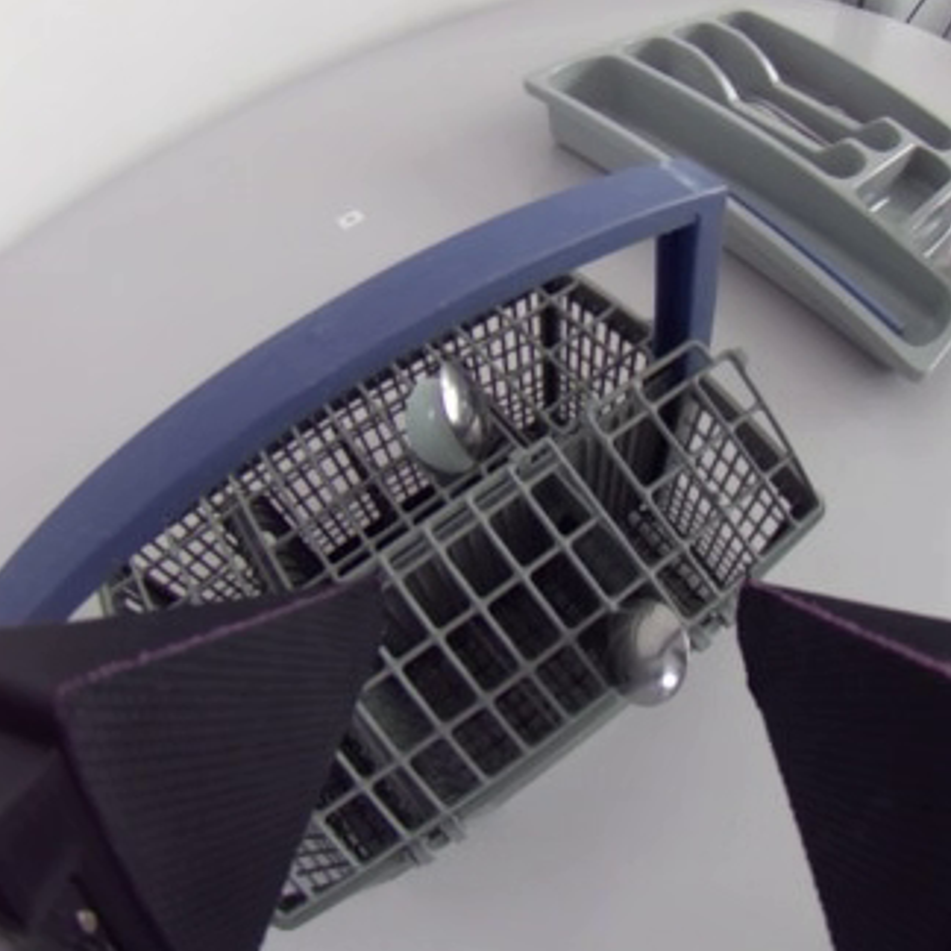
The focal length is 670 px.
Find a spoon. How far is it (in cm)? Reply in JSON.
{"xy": [650, 644], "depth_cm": 16.2}
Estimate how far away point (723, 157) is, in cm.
46.6
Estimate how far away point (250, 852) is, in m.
0.061
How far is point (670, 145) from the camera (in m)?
0.497
